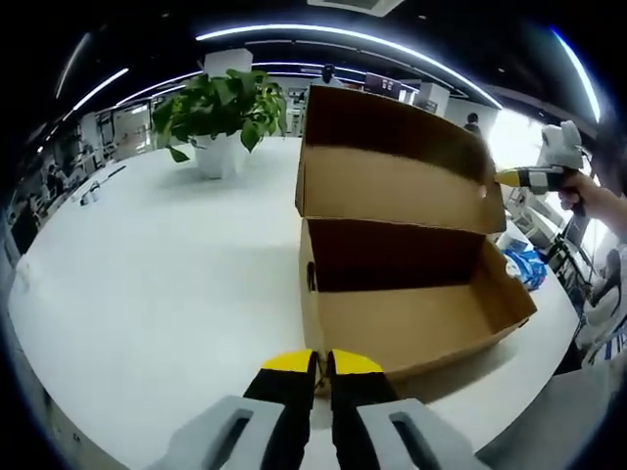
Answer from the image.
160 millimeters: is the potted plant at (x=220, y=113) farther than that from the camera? Yep
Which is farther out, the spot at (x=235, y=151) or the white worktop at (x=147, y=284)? spot at (x=235, y=151)
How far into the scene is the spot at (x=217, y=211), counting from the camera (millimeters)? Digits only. 359
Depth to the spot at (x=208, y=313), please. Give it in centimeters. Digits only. 20.7
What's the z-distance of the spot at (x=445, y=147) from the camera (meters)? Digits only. 0.237
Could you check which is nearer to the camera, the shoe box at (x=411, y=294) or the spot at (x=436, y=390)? spot at (x=436, y=390)
